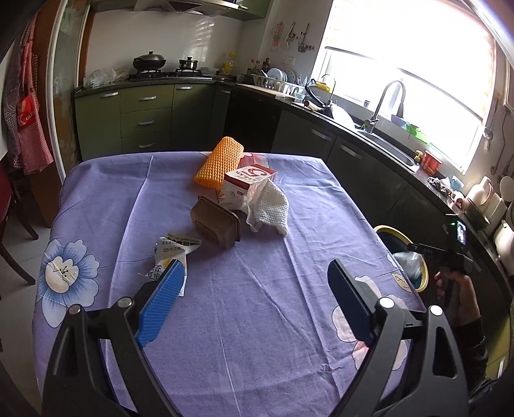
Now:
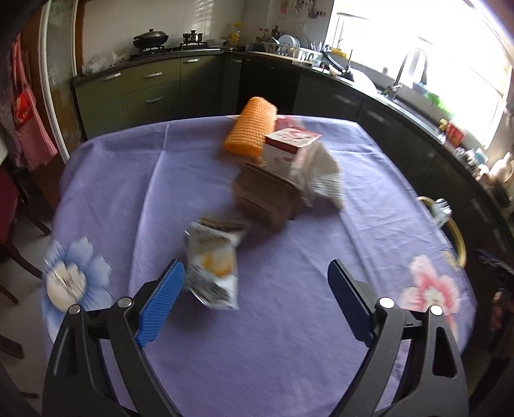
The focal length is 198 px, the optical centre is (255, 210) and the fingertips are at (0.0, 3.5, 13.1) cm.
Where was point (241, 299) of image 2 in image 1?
[191, 296]
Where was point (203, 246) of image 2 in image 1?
[166, 253]
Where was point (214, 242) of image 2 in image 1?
[173, 251]
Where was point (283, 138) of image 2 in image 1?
[239, 175]
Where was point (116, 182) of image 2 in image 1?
[107, 200]
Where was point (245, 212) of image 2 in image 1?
[201, 233]
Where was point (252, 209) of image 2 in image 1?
[204, 230]
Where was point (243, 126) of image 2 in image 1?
[212, 163]
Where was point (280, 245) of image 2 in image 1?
[226, 260]
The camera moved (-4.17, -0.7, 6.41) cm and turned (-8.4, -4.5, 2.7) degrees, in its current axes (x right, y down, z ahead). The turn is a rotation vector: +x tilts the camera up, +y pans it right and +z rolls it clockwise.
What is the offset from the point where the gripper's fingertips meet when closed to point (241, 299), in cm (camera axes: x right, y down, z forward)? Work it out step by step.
In image 1: (191, 296)
Lens distortion: too large to triangulate
Depth ≈ 16.1 cm
Right of the camera ≈ -1.3 cm
Down from the camera ≈ 7.8 cm
From the fingertips = (right, down, depth) - fingertips = (-1.3, 7.8, 16.1) - (0.0, 3.5, 13.1) = (-1.3, 4.3, 3.0) cm
Would closing now pinch that exact spot? no
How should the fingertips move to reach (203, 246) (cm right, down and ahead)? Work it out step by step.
In image 1: (166, 253)
Lens distortion: too large to triangulate
Depth ≈ 16.2 cm
Right of the camera ≈ -4.4 cm
Down from the camera ≈ 3.1 cm
From the fingertips = (right, down, depth) - fingertips = (-4.4, 3.1, 16.2) - (0.0, 3.5, 13.1) = (-4.4, -0.4, 3.1) cm
Would closing now pinch that exact spot? no
